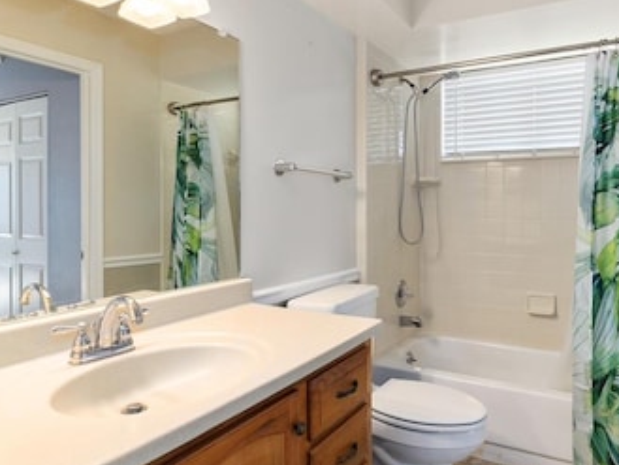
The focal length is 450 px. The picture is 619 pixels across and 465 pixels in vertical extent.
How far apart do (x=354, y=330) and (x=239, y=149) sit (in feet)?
2.61

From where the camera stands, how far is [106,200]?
135 centimetres

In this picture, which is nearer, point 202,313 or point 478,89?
point 202,313

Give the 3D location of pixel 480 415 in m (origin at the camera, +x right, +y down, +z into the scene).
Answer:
(0.64, 0.67, 1.63)

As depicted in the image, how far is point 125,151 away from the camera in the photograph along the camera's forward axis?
1393 millimetres

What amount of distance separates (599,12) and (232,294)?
6.64ft

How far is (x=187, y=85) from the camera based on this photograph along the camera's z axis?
1525mm

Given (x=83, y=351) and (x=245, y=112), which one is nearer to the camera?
(x=83, y=351)

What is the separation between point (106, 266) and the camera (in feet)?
4.39

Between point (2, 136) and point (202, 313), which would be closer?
point (2, 136)

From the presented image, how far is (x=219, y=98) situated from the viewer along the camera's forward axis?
63.5 inches

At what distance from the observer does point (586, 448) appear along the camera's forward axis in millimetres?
1818

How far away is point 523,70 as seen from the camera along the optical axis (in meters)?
2.62

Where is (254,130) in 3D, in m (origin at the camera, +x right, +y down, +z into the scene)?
(-0.19, -0.39, 1.73)

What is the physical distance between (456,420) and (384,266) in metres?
1.10

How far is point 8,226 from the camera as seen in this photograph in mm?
1158

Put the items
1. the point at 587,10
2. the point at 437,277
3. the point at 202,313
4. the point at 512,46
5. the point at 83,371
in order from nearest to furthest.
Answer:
the point at 83,371 < the point at 202,313 < the point at 587,10 < the point at 512,46 < the point at 437,277

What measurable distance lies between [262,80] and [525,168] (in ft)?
5.68

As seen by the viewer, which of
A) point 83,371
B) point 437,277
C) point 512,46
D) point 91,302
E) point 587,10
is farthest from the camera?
point 437,277

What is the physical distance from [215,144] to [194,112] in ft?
0.41

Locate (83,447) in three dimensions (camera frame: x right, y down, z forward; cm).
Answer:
(-31, 30, 70)

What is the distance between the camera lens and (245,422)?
0.93 metres

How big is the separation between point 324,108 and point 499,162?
1.27 m
